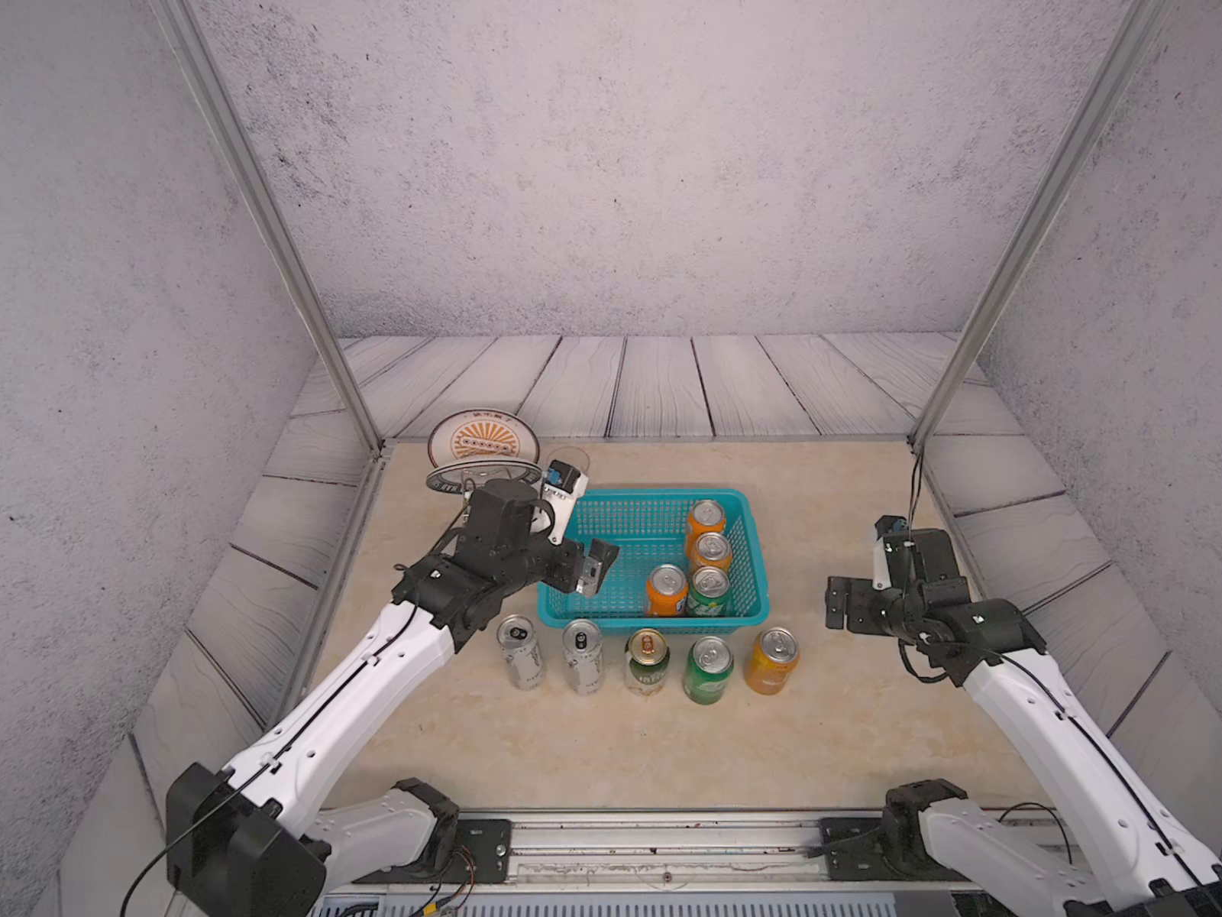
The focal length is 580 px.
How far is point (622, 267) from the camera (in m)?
0.979
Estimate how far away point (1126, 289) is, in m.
0.763
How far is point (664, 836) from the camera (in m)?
0.769
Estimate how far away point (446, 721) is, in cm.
86.2
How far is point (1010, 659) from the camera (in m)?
0.486
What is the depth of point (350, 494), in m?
1.198
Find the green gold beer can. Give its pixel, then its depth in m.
(646, 649), 0.812 m
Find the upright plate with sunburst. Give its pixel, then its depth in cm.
(460, 433), 103.4 cm
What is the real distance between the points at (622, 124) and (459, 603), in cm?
70.2
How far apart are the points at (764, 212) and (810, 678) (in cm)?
73.4
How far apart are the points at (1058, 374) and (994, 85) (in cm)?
41.9
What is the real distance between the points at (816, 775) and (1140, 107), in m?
0.978
